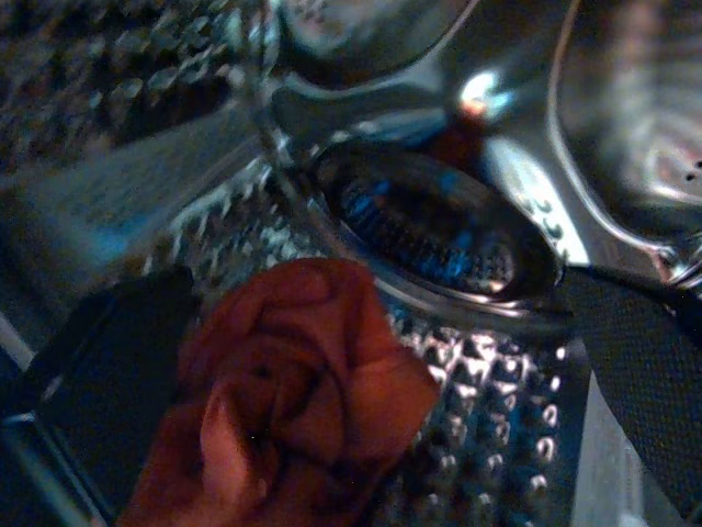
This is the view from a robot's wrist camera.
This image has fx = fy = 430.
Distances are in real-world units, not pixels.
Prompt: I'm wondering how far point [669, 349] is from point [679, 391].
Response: 7 mm

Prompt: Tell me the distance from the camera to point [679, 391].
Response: 68 mm

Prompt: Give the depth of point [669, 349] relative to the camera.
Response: 68 mm

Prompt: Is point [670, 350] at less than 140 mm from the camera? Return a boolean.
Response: true

